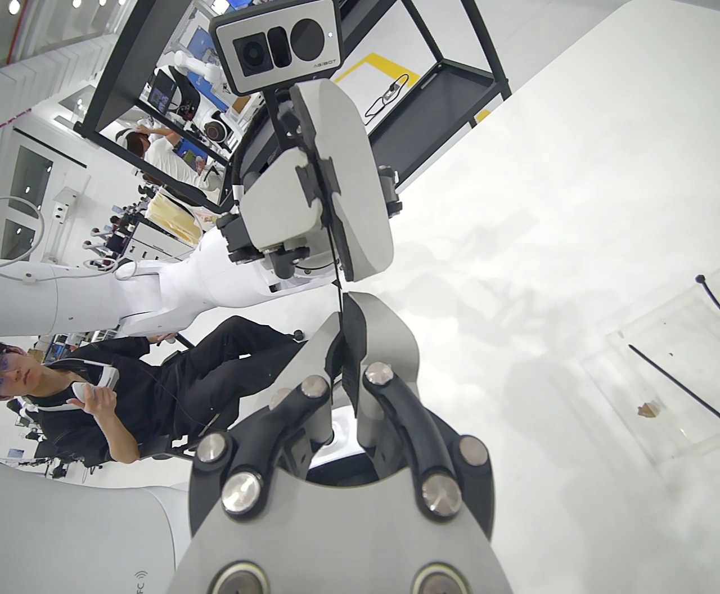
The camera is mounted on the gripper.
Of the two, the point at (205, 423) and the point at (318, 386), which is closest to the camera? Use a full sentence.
In this photo, of the point at (205, 423) and the point at (318, 386), the one closer to the camera is the point at (318, 386).

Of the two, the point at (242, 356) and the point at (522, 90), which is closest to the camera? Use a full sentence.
In this photo, of the point at (242, 356) and the point at (522, 90), the one closer to the camera is the point at (522, 90).

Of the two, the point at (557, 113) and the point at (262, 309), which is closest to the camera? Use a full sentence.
In this photo, of the point at (557, 113) and the point at (262, 309), the one closer to the camera is the point at (557, 113).

